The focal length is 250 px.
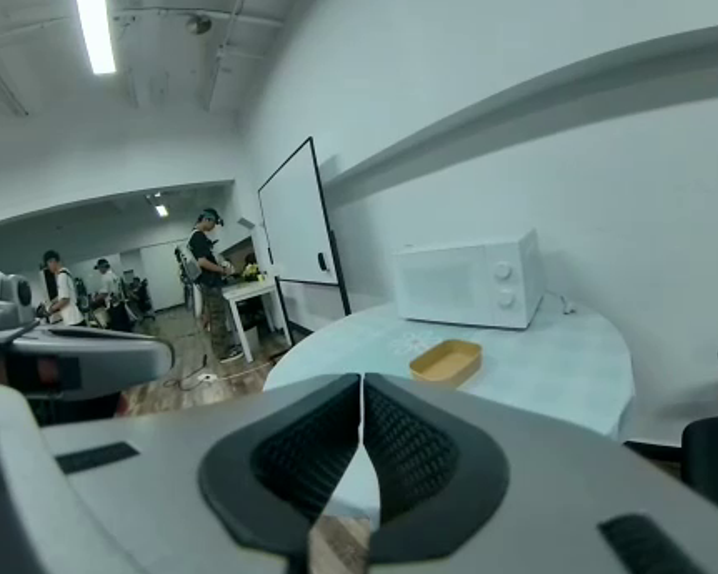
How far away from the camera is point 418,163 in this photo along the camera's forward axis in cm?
110.1

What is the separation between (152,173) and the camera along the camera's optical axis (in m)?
2.211

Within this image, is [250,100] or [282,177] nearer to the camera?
[282,177]

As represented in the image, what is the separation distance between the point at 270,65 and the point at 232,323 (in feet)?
9.098

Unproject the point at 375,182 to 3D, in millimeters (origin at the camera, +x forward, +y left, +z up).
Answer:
(1364, -94, 604)

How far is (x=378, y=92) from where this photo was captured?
3.147 feet

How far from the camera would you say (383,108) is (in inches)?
38.25

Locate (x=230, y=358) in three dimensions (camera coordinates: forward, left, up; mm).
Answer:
(2620, 1413, -812)

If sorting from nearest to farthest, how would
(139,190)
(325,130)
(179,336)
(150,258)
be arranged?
1. (325,130)
2. (139,190)
3. (179,336)
4. (150,258)

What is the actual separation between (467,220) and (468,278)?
1.460 ft

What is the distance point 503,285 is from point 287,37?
233.3cm

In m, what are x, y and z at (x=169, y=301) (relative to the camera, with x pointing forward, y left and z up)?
(4.742, 4.068, -0.410)

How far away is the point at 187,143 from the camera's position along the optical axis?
2.383m

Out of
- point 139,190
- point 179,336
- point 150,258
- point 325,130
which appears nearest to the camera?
point 325,130

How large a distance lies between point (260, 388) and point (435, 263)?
1.820 meters

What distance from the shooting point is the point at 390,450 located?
0.293ft

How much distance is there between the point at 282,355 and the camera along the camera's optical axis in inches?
97.94

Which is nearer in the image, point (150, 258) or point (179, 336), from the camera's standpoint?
point (179, 336)

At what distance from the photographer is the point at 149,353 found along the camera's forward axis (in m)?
0.135

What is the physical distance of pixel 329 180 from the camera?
147.4cm

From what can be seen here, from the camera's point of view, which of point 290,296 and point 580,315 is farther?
point 290,296

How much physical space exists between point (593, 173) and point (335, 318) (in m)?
1.980

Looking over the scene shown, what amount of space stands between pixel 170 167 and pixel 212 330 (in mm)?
1926
